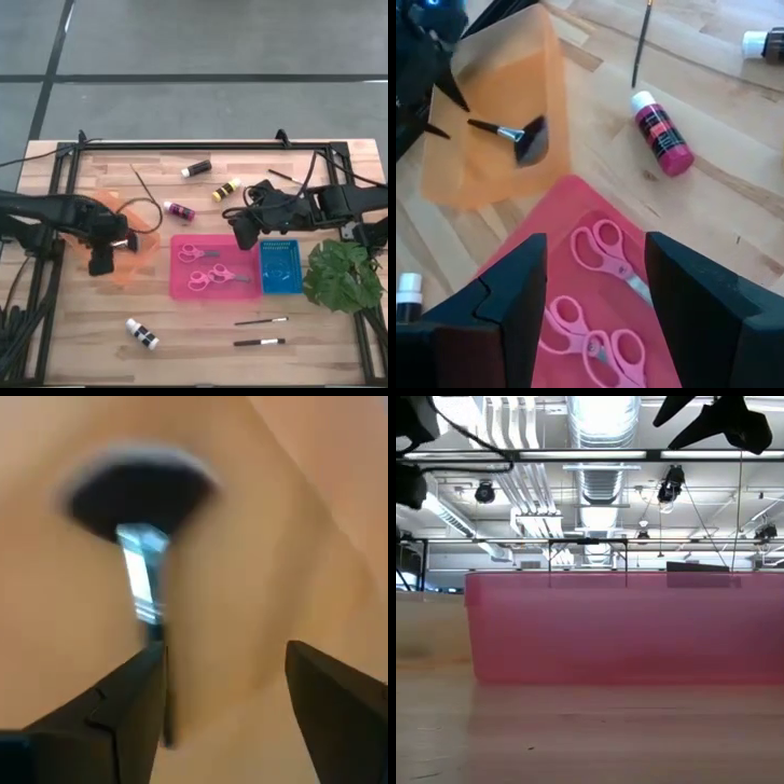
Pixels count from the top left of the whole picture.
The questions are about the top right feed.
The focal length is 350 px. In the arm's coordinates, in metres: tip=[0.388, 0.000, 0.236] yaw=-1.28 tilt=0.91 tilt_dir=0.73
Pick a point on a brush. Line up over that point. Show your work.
Brush: at (515, 136)
Spot straight below the gripper: (718, 318)
Gap right in the image ≈ -0.221 m
Gap up in the image ≈ 0.245 m
Image right, in the arm's axes = (cos(yaw), sin(yaw)) = (cos(-1.28), sin(-1.28)) = (0.287, -0.958)
Image up, in the arm's axes = (-sin(yaw), cos(yaw)) = (0.958, 0.287)
Move = gap right × image right + gap up × image up = -0.221 × (0.287, -0.958) + 0.245 × (0.958, 0.287) = (0.171, 0.282) m
New position = tip + move = (0.388, 0.000) + (0.171, 0.282) = (0.559, 0.282) m
Distance to move = √(0.171² + 0.282²) = 0.330 m
Lined up already (within 0.02 m)? 0.330 ≥ 0.02, so no
